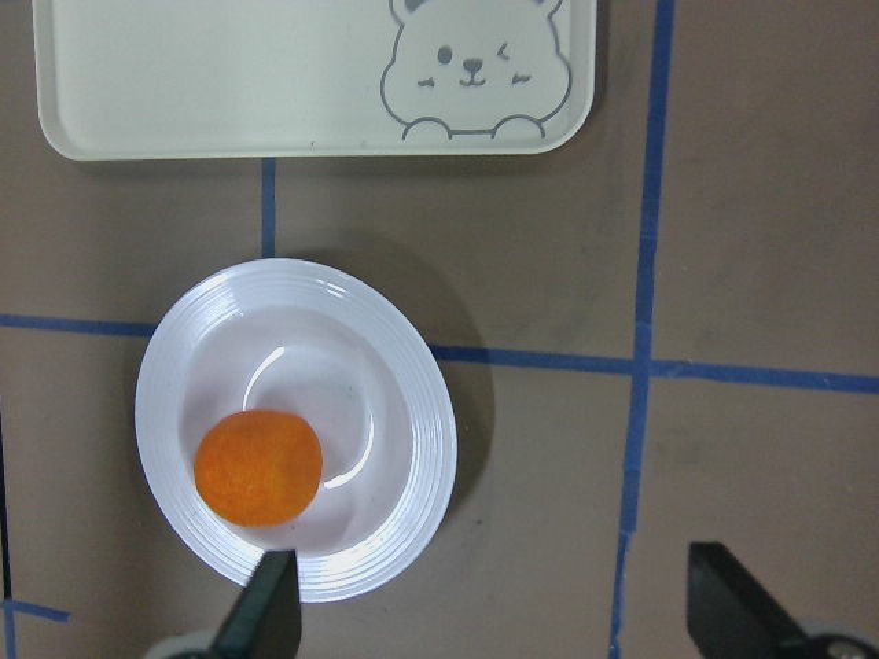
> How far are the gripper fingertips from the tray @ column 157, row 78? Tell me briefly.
Around 411 mm, I'd say.
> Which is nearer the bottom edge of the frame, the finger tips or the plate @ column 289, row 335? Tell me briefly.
The finger tips are closer to the bottom edge than the plate @ column 289, row 335.
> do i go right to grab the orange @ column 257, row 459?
No
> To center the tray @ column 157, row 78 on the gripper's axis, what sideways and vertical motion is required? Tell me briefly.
Go 207 mm left and 197 mm up.
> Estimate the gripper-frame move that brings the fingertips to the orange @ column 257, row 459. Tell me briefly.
It's 122 mm left, 43 mm down and 215 mm forward.
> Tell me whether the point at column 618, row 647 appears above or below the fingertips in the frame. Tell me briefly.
The point at column 618, row 647 appears below the fingertips in the frame.
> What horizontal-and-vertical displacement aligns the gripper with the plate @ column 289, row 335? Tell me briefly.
Adjust 113 mm left and 25 mm up.
